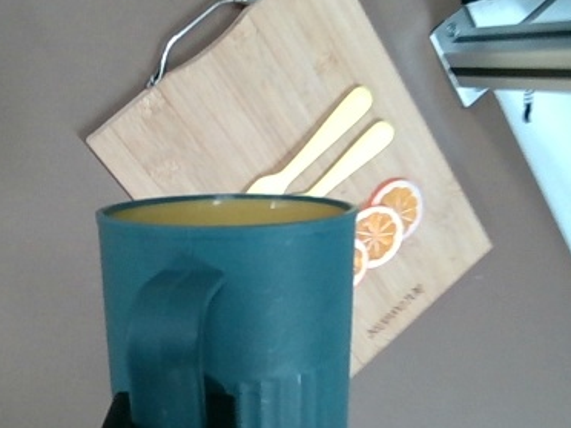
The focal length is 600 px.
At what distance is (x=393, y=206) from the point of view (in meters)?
0.543

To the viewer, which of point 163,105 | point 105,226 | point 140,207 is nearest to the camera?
point 105,226

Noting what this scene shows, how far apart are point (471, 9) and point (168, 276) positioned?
50.1 centimetres

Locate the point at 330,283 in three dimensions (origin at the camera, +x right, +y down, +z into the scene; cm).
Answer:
(1.2, 1.9, 16.5)

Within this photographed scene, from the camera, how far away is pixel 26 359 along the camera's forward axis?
0.447 meters

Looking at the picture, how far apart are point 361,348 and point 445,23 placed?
0.302 meters

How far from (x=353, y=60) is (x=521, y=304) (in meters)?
0.348

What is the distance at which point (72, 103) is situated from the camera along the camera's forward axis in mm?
421

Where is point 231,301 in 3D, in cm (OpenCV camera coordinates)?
(-1.4, 2.2, 15.1)

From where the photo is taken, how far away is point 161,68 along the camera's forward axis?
438mm

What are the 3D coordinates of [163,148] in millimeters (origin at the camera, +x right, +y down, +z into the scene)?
(-92, -50, 443)

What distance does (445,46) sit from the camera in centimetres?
54.2

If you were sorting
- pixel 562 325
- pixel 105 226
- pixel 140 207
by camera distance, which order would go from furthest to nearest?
1. pixel 562 325
2. pixel 140 207
3. pixel 105 226

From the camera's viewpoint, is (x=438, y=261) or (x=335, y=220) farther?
(x=438, y=261)

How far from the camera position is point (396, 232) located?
551 mm

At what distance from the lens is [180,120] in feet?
1.456

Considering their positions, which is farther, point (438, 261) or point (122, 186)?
point (438, 261)

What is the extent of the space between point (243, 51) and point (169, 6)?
0.209ft

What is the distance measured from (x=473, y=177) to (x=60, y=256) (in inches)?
15.44

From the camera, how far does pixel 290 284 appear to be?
0.510 feet

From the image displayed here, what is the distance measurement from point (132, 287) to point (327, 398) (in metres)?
0.065

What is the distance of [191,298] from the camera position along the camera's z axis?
136 mm
